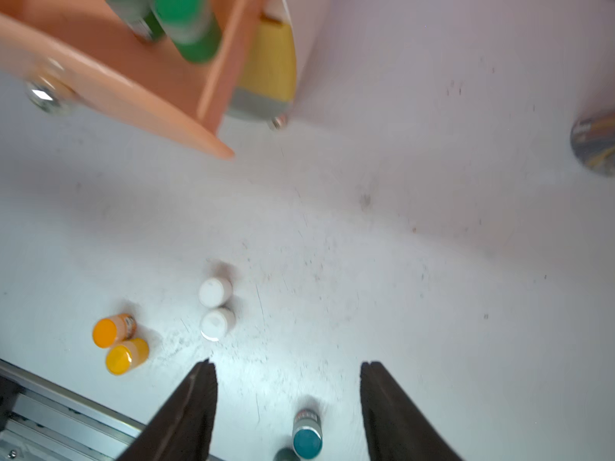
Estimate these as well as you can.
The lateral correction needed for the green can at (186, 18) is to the left.
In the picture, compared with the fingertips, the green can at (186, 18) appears higher.
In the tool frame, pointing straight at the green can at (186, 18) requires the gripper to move up.
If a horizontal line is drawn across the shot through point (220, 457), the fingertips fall above it.
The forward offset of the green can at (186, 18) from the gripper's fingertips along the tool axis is 5.1in.
